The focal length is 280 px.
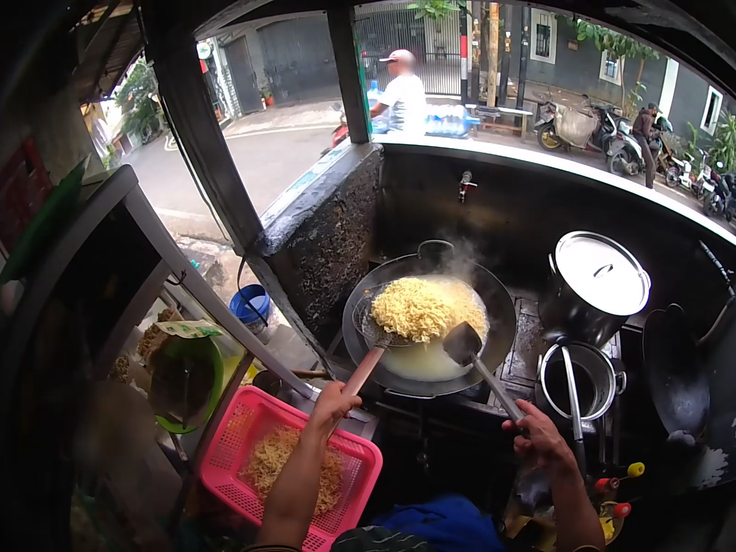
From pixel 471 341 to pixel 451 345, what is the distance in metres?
0.052

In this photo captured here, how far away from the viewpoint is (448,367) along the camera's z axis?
0.666 metres

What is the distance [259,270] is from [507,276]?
2.443 feet

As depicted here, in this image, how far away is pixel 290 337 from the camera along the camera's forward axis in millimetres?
1838

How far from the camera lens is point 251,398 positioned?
0.617m

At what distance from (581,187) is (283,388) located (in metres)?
1.227

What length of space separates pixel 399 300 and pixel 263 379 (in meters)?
0.467

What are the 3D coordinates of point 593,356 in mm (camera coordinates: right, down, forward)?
(570, 203, 531)

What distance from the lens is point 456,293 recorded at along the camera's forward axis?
83.0 centimetres

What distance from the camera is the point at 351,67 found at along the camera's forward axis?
0.689 metres

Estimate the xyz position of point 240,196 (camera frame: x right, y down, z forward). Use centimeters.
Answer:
(-28.1, -17.4, 55.9)

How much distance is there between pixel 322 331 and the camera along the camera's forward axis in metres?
0.832

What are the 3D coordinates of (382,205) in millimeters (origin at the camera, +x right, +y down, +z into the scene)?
(48, -246, 972)

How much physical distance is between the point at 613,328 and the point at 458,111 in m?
1.934

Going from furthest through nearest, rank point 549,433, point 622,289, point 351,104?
point 351,104 → point 622,289 → point 549,433

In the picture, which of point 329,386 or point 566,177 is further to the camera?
point 566,177

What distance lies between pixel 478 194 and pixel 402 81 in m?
1.607

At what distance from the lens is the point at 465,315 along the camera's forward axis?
779mm

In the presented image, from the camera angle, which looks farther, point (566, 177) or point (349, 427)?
point (566, 177)

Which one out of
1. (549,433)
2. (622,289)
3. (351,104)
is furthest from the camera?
(351,104)

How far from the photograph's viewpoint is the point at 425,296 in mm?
780

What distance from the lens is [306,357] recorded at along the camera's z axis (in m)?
1.683
